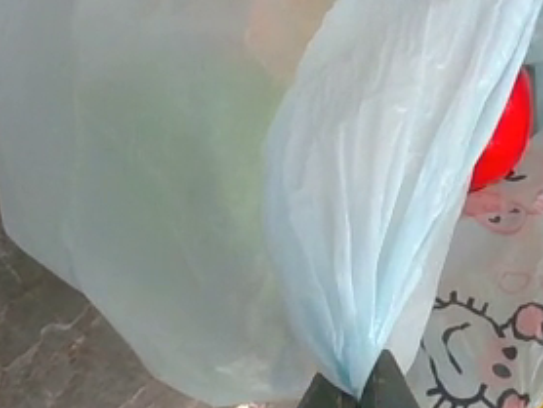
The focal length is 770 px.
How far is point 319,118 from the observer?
5.83 inches

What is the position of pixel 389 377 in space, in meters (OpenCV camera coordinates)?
(0.020, 0.029, 0.127)

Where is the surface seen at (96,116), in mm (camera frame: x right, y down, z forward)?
(-54, -27, 252)

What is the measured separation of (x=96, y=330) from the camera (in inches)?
13.07

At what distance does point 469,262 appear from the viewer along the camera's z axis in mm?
300

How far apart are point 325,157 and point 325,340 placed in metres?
0.035

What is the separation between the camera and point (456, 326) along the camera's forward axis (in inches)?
10.56

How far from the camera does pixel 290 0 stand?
207 mm

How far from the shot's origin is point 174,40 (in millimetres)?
230

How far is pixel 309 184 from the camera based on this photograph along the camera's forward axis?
5.58 inches

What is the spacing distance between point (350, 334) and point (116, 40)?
0.155 m

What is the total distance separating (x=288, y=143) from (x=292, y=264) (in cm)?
2.5

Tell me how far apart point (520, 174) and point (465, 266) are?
0.275ft

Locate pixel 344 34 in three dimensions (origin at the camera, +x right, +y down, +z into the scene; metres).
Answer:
(0.015, -0.035, 0.161)

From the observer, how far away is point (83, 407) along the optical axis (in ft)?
1.062

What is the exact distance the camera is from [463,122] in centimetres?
14.8

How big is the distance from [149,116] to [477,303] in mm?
136
